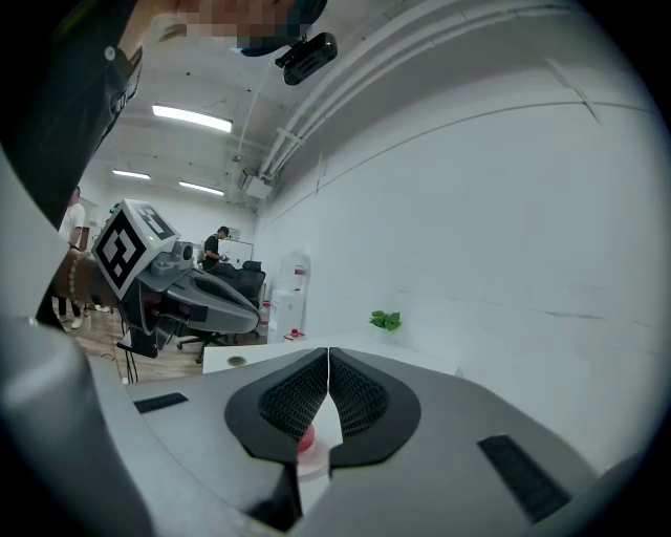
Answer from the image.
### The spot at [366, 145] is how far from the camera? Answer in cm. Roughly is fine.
125 cm.

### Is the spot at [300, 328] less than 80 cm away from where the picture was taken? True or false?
False.

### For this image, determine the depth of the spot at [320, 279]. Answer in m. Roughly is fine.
1.49 m.

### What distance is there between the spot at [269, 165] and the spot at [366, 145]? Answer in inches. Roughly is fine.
69 in.

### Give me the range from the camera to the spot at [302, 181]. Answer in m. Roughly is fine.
2.21 m.

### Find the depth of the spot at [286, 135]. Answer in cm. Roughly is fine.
153 cm.

